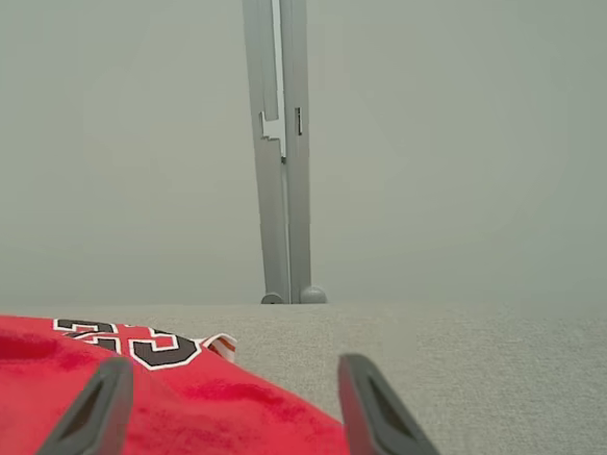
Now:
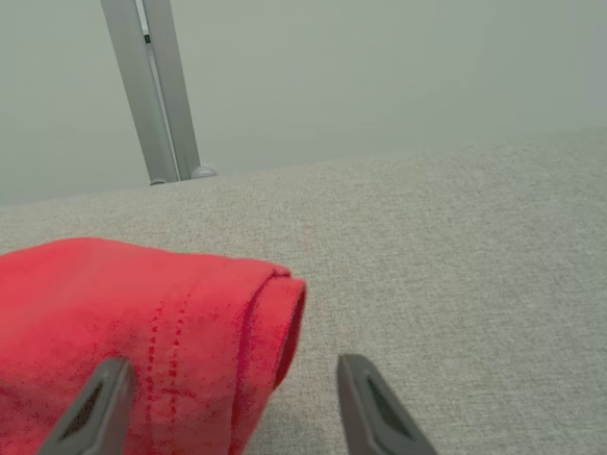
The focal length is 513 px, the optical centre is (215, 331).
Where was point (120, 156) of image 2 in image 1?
[249, 271]
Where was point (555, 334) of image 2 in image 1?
out of view
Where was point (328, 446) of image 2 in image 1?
out of view
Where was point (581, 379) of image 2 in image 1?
out of view
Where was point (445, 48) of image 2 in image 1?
[543, 220]
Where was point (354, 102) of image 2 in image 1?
[459, 253]
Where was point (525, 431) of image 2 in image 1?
out of view
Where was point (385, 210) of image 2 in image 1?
[501, 353]
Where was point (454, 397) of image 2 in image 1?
out of view
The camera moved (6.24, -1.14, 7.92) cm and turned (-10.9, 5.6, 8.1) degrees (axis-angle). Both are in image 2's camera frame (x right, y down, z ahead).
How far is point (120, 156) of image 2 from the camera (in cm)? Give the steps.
In image 1: (249, 271)
Lens distortion: small
With the camera's turn undone = (249, 271) rotated by (10.9, -5.6, -8.1) degrees = (183, 168)
Shift in x = 183 - 120 = 63 px
Pixels from centre = 183 - 215 = -32 px
Depth = (focal length × move right - pixels from centre × move ahead) / shift = (513 × 6.24 - (-32) × 7.92) / 63 = (3201.12 - (-253.44)) / 63 = 3454.56 / 63 = 54.8 cm
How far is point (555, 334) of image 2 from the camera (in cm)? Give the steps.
In image 1: out of view, so can't triangulate
Estimated depth ≈ 19.6 cm
